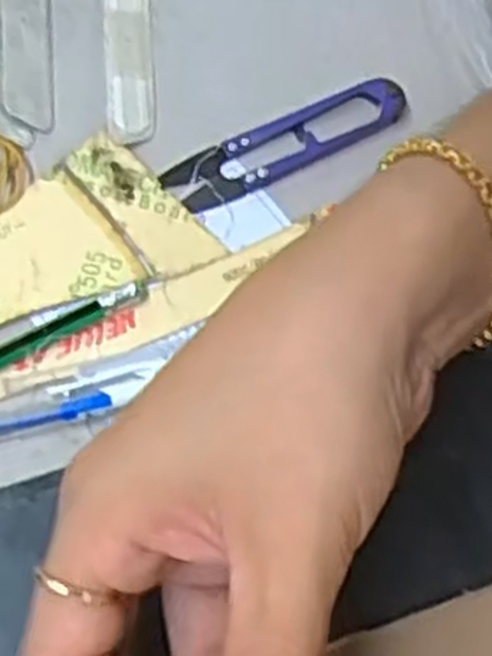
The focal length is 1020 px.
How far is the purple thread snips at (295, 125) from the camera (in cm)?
37.9
